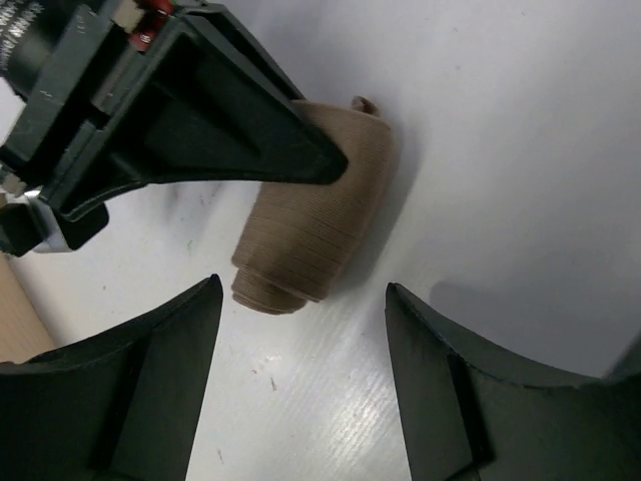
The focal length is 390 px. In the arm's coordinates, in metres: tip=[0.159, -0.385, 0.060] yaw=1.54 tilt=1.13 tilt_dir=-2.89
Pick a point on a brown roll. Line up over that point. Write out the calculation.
Brown roll: pixel (303, 230)
Spot straight below the gripper: (360, 295)
Offset right in the image ≈ -0.008 m
Offset up in the image ≈ 0.026 m
Image right, in the arm's axes = (cos(yaw), sin(yaw)) = (cos(1.54), sin(1.54)) = (0.031, 1.000)
Image up, in the arm's axes = (-sin(yaw), cos(yaw)) = (-1.000, 0.031)
Move = offset right · image right + offset up · image up = -0.008 · (0.031, 1.000) + 0.026 · (-1.000, 0.031) = (-0.026, -0.007) m
Goal = tip + move = (0.159, -0.385) + (-0.026, -0.007) = (0.133, -0.392) m
Length of the move = √((-0.026)² + (-0.007)²) = 0.027 m
Lined up before moving (within 0.02 m)? 0.027 ≥ 0.02, so no
